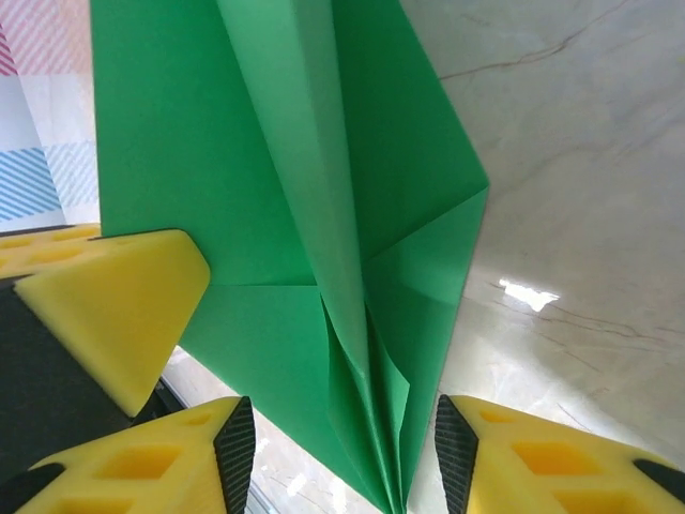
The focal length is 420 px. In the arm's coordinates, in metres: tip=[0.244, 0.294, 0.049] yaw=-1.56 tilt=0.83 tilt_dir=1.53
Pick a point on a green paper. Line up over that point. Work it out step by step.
Green paper: pixel (286, 131)
Spot straight below the gripper: (439, 350)
Offset right in the image: about -0.019 m
Offset up in the image: about 0.059 m
Image right, in the arm's axes = (cos(yaw), sin(yaw)) = (cos(-1.56), sin(-1.56)) = (0.011, -1.000)
Image up, in the arm's axes = (-sin(yaw), cos(yaw)) = (1.000, 0.011)
Move = offset right * image right + offset up * image up = -0.019 * (0.011, -1.000) + 0.059 * (1.000, 0.011) = (0.059, 0.020) m
Goal = tip + move = (0.244, 0.294) + (0.059, 0.020) = (0.303, 0.314) m
Length of the move = sqrt(0.059^2 + 0.020^2) = 0.062 m
Lined up to begin with (within 0.02 m)? 0.062 >= 0.02, so no
